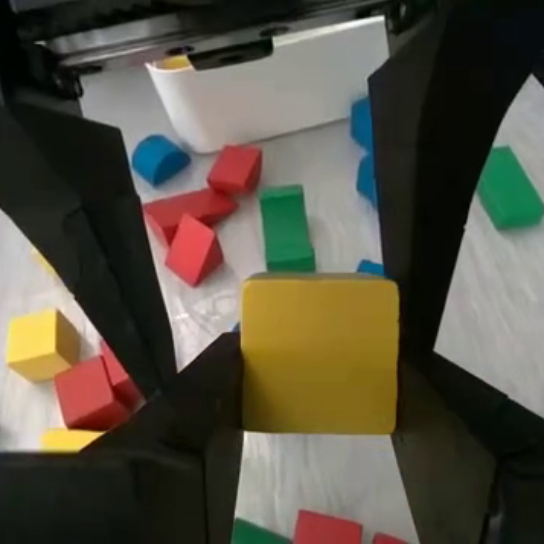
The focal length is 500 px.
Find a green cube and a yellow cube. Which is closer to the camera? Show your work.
Green cube: at (512, 201), depth: about 31.6 cm
Yellow cube: at (319, 322), depth: about 9.5 cm
Comparison: 9.5 < 31.6
Closer: yellow cube
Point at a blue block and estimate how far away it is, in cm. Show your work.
Location: (160, 157)
Edge pixels: (141, 142), (173, 174)
Span in the image = sqrt((173 - 141)^2 + (174 - 142)^2) = 45 px
Actual span: about 3.5 cm
Depth = focal length * actual span / span in the image = 500 * 3.5 / 45 = 38.9 cm
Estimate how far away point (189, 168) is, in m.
0.391
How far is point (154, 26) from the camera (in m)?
0.099
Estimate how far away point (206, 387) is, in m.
0.079
